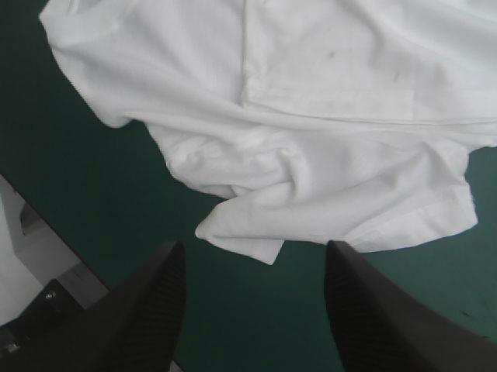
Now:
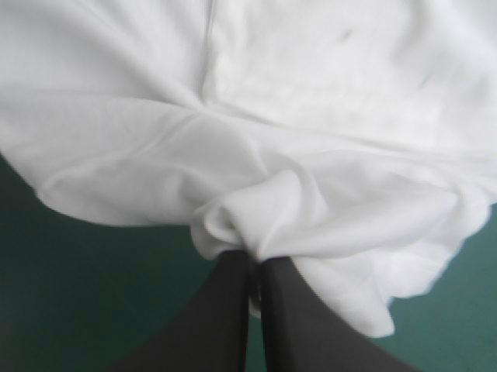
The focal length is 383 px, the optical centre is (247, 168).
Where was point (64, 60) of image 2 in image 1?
[159, 83]
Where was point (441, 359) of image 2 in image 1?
[454, 295]
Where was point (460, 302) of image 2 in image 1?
[466, 246]
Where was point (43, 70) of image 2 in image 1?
[148, 91]
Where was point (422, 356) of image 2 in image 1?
[437, 292]
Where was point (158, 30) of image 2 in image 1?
[215, 57]
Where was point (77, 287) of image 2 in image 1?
[171, 234]
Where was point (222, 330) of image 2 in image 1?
on the gripper
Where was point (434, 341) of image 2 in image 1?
[446, 279]
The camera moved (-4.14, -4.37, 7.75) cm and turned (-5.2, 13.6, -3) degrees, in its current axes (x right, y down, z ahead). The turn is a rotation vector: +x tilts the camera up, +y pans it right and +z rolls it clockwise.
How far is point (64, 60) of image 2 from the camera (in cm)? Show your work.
In image 1: (159, 83)
Lens distortion: small
Without the rotation = (159, 83) rotated by (5.2, -13.6, 3) degrees = (58, 28)
Shift in y = 28 - 60 = -32 px
Pixels from centre = 28 - 168 = -140 px
Depth = (focal length * move down - pixels from centre * move ahead) / shift = (383 * (-4.37) - (-140) * 7.75) / (-32) = (-1673.71 - (-1085)) / (-32) = -588.71 / (-32) = 18.4 cm
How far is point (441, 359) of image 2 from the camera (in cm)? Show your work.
In image 1: (454, 295)
Lens distortion: small
Without the rotation = (454, 295) rotated by (5.2, -13.6, 3) degrees = (340, 255)
Shift in y = 255 - 359 = -104 px
Pixels from centre = 255 - 168 = 87 px
Depth = (focal length * move down - pixels from centre * move ahead) / shift = (383 * (-4.37) - 87 * 7.75) / (-104) = (-1673.71 - 674.25) / (-104) = -2347.96 / (-104) = 22.6 cm
